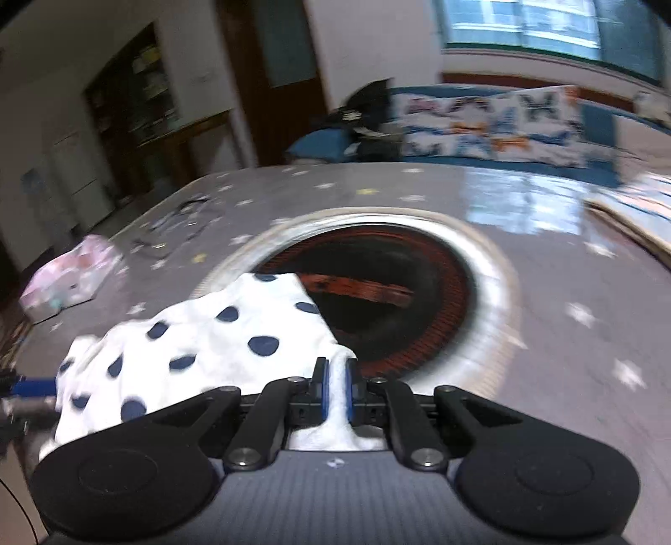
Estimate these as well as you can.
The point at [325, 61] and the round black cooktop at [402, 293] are 2.30 meters apart.
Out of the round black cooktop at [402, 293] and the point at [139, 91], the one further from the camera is the point at [139, 91].
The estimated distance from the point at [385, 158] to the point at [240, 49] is 1.92 meters.
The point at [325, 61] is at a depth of 1.84 meters.
